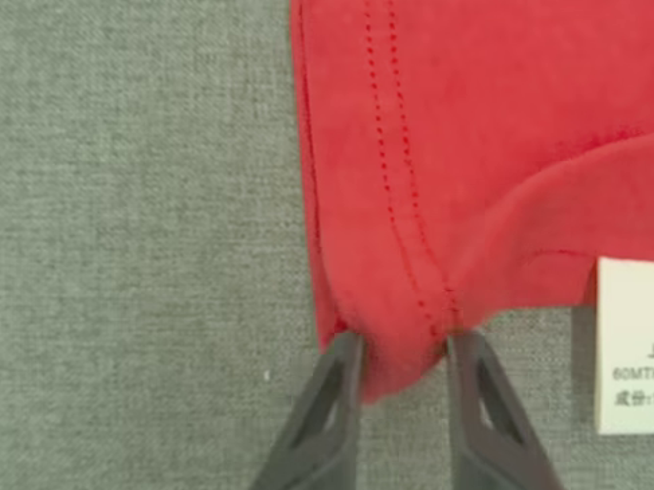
Has the point at (27, 183) got more than 8 inches of space between it and the camera? True or false?
false
Guess how far the point at (634, 219) is from the lens. Tell me briefly.
About 5 inches.
How far away does the point at (387, 273) sit from the point where this was shot? Tell me briefly.
It's roughly 4 inches from the lens.
Does the point at (492, 74) fall at a range of less than 2 inches from the camera? True or false?
false
Check whether the distance from the camera to the point at (230, 106) is below 2 inches. True or false?
false
Estimate the camera's range to the point at (263, 16). Tell me briefly.
Roughly 5 inches.
Distance from camera to the point at (369, 121): does it exceed 8 inches? True or false?
false
What's the 3D distance the point at (263, 16) to the point at (27, 183)? Tell me briefly.
About 2 inches, straight-line.
